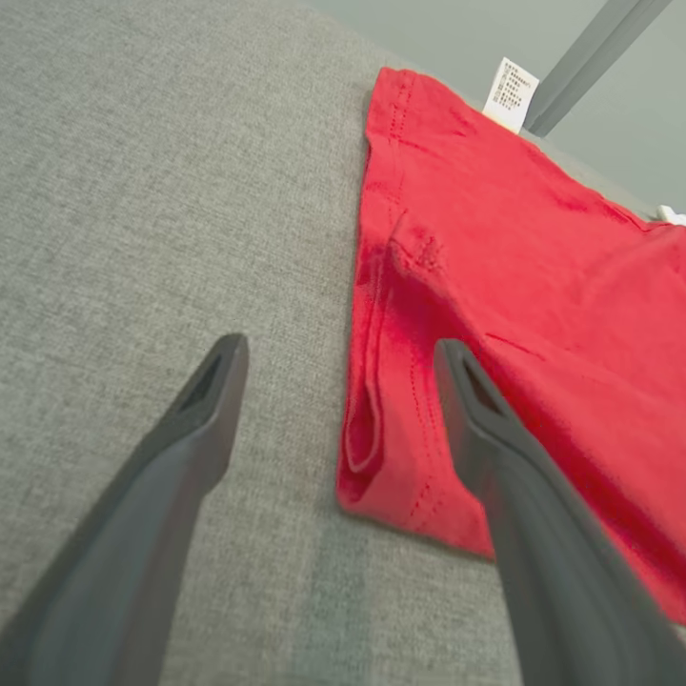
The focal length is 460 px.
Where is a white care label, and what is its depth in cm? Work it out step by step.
Pixel: (506, 106)
Endpoints: (499, 123), (521, 68)
Size in the image = √((521 − 499)² + (123 − 68)²) = 59 px
True size ≈ 3.0 cm
Depth = focal length × true size ÷ size in the image = 460 × 3.0 ÷ 59 = 23.4 cm
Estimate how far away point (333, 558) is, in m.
0.110
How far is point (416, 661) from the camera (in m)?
0.106
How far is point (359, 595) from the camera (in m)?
0.108
